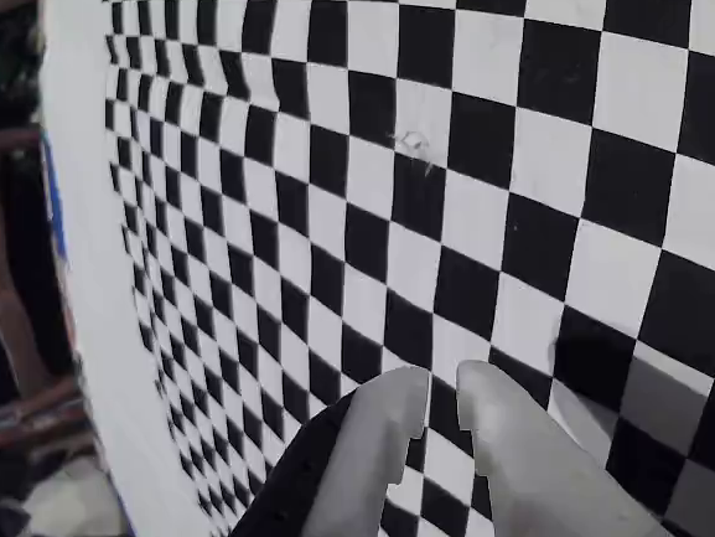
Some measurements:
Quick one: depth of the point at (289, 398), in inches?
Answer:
10.5 in.
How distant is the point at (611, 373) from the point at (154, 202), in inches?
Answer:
10.3 in.
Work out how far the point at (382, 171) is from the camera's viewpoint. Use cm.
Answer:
18.4 cm.
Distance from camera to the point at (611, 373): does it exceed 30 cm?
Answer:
No.
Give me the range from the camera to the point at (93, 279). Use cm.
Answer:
49.9 cm.
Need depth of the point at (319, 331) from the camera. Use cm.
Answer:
23.3 cm.
